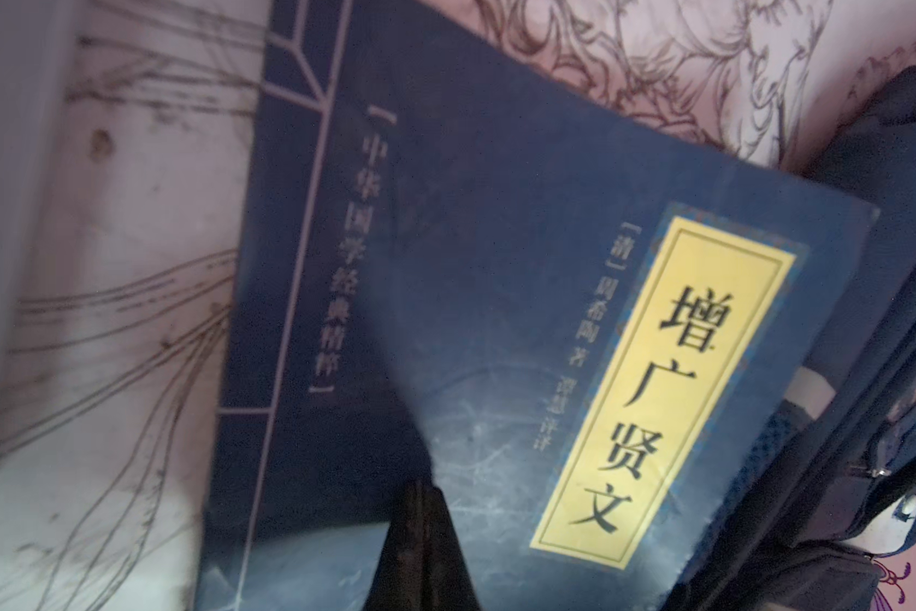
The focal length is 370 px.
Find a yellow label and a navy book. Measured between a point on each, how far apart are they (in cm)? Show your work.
Yellow label: at (715, 275), depth ≈ 8.8 cm
Navy book: at (533, 298), depth ≈ 8.2 cm
Difference in the image plane ≈ 4.6 cm
Depth difference = 8.8 - 8.2 = 0.6 cm
Straight-line distance = sqrt(difference in the image plane^2 + depth difference^2) = sqrt(4.6^2 + 0.6^2) = 4.6 cm
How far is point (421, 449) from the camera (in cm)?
8.7
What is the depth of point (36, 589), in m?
0.07
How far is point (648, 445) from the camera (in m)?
0.10
